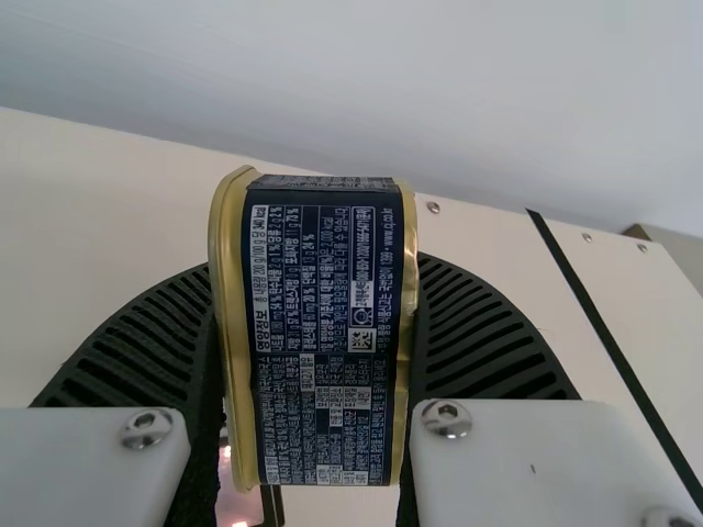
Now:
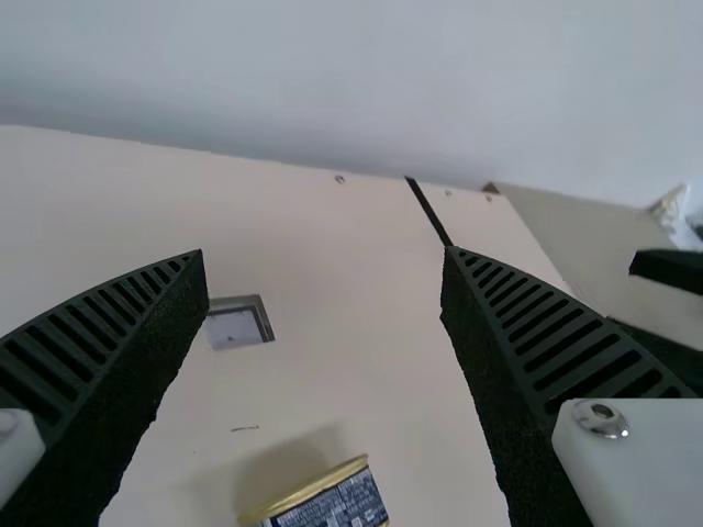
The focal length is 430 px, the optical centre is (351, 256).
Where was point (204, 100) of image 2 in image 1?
[228, 65]
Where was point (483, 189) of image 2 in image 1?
[626, 231]
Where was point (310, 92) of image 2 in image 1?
[400, 65]
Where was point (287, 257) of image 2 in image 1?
hidden
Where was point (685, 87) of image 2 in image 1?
out of view
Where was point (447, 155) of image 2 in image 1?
[590, 181]
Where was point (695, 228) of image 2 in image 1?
out of view
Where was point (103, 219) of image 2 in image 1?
out of view
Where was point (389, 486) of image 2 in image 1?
out of view
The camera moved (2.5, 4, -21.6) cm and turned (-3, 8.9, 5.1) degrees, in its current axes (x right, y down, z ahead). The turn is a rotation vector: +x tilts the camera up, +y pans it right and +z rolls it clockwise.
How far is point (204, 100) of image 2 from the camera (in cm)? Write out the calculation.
Same point in image 1: (228, 65)
Lens distortion: small
With the camera's turn undone = (228, 65) rotated by (3, -8.9, -5.1) degrees = (128, 40)
Parallax in x = 128 - 204 = -76 px
Pixels from centre = 128 - 351 = -223 px
Depth = (focal length * move right - pixels from centre * move ahead) / parallax = (430 * 2.5 - (-223) * (-21.6)) / (-76) = (1075 - 4816.8) / (-76) = -3741.8 / (-76) = 49.2 cm
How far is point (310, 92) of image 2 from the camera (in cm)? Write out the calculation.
Same point in image 1: (400, 65)
Lens distortion: small
With the camera's turn undone = (400, 65) rotated by (3, -8.9, -5.1) degrees = (315, 37)
Parallax in y = 37 - 92 = -55 px
Pixels from centre = 37 - 256 = -219 px
Depth = (focal length * move down - pixels from centre * move ahead) / parallax = (430 * 4 - (-219) * (-21.6)) / (-55) = (1720 - 4730.4) / (-55) = -3010.4 / (-55) = 54.7 cm
